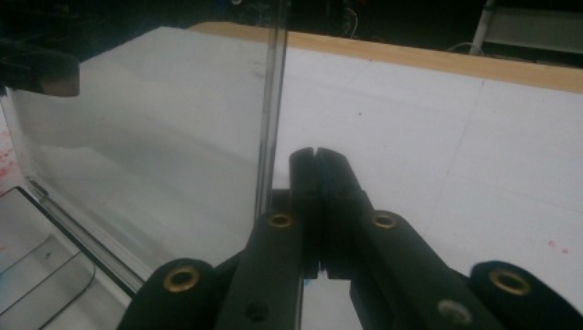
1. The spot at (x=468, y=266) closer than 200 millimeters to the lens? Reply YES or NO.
YES
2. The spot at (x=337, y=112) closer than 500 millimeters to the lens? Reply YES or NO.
YES
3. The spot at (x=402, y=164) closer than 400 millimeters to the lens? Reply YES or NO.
YES
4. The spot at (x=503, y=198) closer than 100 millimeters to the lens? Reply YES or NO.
NO
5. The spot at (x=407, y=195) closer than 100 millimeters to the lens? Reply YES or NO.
NO
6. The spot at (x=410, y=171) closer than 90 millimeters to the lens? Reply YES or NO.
NO
